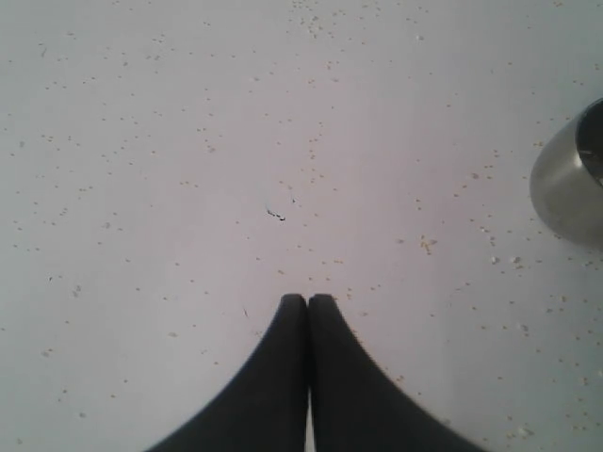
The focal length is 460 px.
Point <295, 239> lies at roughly 330 mm from the camera.
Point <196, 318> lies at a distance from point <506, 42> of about 314 mm.
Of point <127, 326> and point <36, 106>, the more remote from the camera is point <36, 106>.
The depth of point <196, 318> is 317 mm.
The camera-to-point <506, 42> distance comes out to 367 mm.
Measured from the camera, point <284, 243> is 330 mm away.
